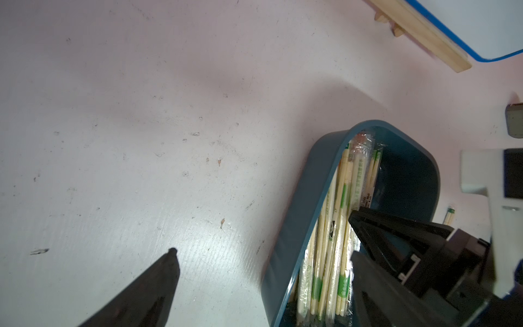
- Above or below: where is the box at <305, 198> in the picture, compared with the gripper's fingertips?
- In the picture, the box at <305, 198> is above the gripper's fingertips.
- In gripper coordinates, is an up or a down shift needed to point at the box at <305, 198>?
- It's down.
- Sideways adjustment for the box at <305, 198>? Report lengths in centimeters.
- Probably 4.6 centimeters right.
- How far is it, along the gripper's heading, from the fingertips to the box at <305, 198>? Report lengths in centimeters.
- Looks like 9.1 centimeters.
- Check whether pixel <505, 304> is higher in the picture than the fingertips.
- No.
